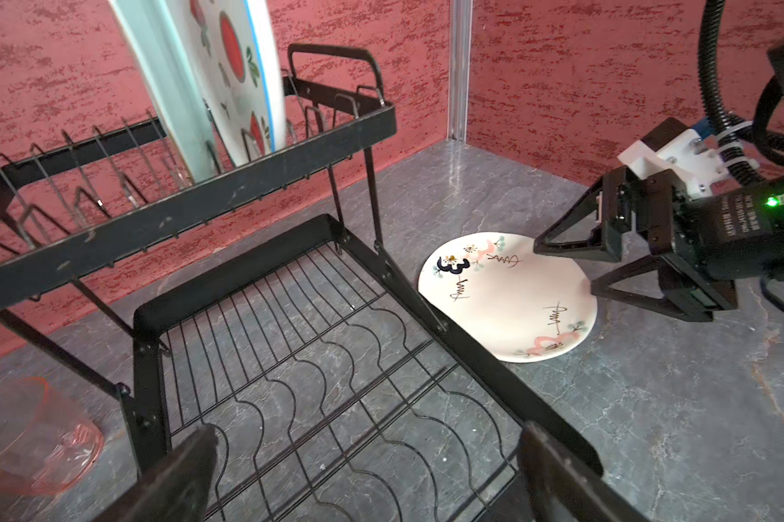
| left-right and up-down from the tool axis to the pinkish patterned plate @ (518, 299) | 7.5 in right, 4.4 in down. |
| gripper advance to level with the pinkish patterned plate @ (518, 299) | 10.0 in. |
